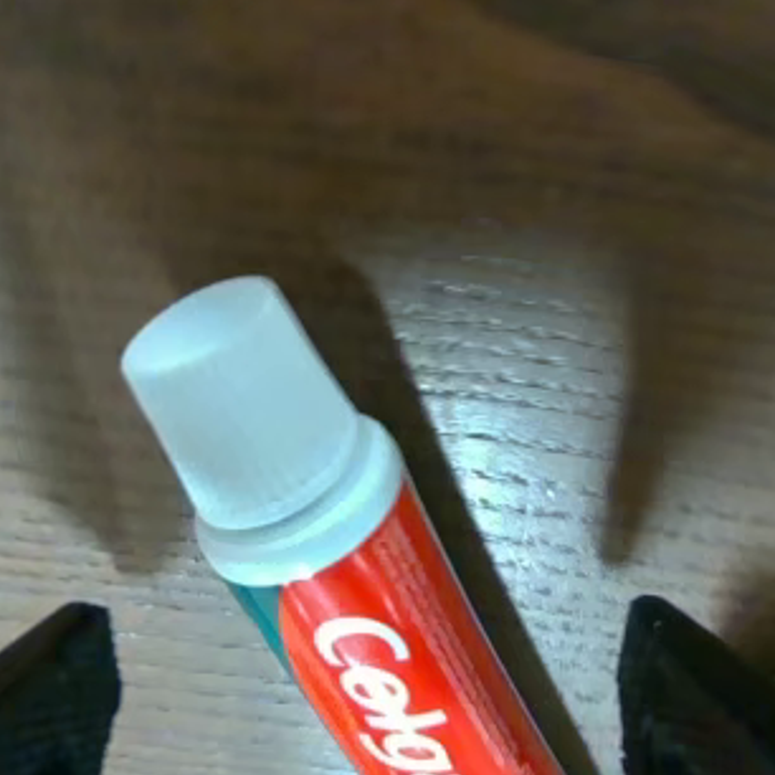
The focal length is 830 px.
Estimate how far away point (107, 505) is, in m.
0.101
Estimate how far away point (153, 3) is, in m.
0.074
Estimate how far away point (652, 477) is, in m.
0.096
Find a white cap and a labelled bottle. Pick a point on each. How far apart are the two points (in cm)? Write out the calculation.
White cap: at (241, 396), depth ≈ 7.4 cm
Labelled bottle: at (320, 543), depth ≈ 7.7 cm
Difference across the image ≈ 1.5 cm
Depth difference = 7.7 - 7.4 = 0.3 cm
Distance = √(difference across the image² + depth difference²) = √(1.5² + 0.3²) = 1.5 cm
